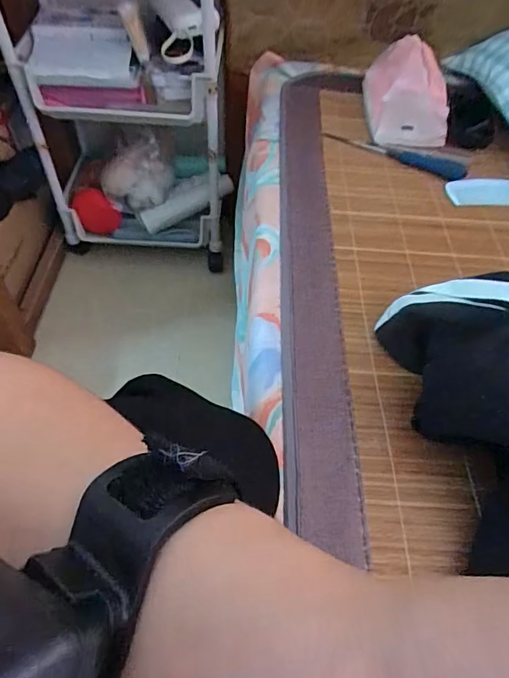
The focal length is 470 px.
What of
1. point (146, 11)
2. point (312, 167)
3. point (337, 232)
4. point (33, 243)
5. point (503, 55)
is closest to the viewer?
point (337, 232)

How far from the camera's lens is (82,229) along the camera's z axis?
2.851ft

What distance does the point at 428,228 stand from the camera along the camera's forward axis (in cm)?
51.9

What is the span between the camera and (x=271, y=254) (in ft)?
1.555

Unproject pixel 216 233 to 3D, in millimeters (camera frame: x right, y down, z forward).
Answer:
(-71, -200, 884)

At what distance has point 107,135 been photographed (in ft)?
2.709

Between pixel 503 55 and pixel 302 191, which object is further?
pixel 503 55

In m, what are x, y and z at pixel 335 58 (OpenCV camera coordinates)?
(0.134, -0.464, 0.771)

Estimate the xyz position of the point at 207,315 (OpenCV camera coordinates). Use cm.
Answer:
(-9.2, -4.5, 91.4)

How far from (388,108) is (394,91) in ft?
0.063

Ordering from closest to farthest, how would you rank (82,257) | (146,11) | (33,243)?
(146,11)
(33,243)
(82,257)

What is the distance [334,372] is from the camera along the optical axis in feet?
1.280

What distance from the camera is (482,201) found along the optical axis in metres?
0.556

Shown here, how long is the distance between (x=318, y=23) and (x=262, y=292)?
20.86 inches

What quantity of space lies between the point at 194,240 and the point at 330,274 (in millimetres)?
480

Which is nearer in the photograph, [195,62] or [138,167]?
[195,62]

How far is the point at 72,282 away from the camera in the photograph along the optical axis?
912 mm

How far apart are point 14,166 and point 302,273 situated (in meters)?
0.567

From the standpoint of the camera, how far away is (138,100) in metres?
0.688

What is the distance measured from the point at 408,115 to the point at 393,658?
62.4 cm

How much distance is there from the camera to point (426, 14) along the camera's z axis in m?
0.701

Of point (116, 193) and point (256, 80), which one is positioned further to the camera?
point (116, 193)

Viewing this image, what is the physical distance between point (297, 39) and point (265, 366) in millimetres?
610
